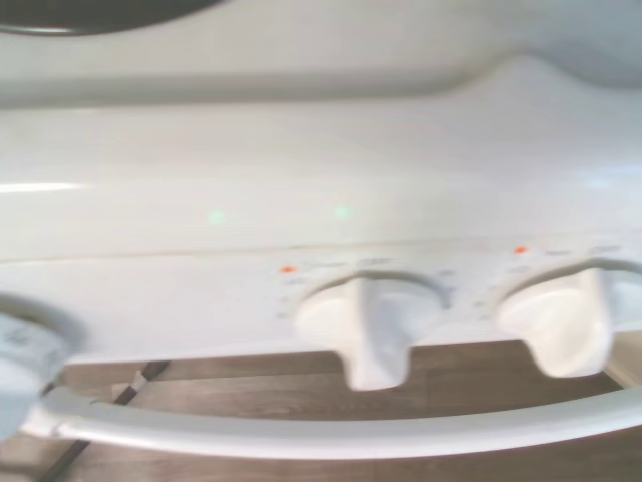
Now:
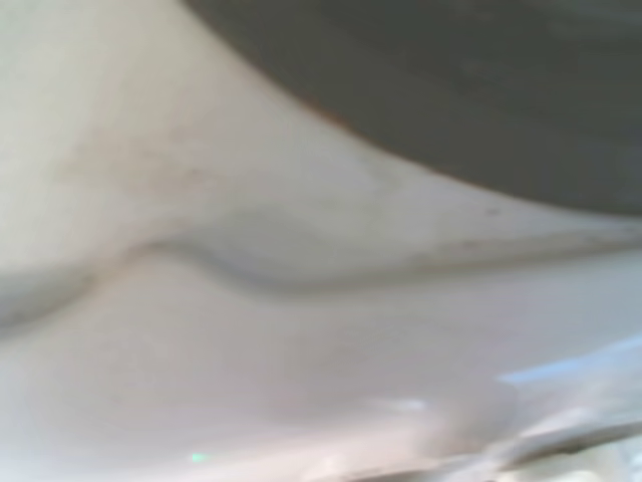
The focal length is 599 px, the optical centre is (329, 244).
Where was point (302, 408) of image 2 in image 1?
[603, 161]
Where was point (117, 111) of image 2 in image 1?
out of view
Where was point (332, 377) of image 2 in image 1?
[625, 141]
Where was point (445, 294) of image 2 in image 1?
out of view
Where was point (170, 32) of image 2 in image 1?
out of view
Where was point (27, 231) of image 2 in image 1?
[428, 44]
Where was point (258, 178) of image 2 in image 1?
[570, 19]
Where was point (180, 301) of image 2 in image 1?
[532, 83]
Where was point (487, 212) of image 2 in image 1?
out of view
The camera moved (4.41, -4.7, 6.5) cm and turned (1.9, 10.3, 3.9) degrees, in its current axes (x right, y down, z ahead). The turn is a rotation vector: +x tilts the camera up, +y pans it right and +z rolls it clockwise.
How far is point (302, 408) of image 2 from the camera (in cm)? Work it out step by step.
In image 1: (603, 161)
Lens distortion: small
Without the rotation = (603, 161) rotated by (-1.9, -10.3, -3.9) degrees = (476, 172)
Disparity in y = 172 - 408 = -236 px
Pixels from centre = 172 - 244 = -72 px
Depth = (focal length × move down - pixels from centre × move ahead) / disparity = (599 × (-4.7) - (-72) × 6.5) / (-236) = (-2815.3 - (-468)) / (-236) = -2347.3 / (-236) = 9.9 cm
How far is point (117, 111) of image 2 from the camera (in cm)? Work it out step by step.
In image 1: out of view, so can't triangulate
Depth ≈ 10.7 cm
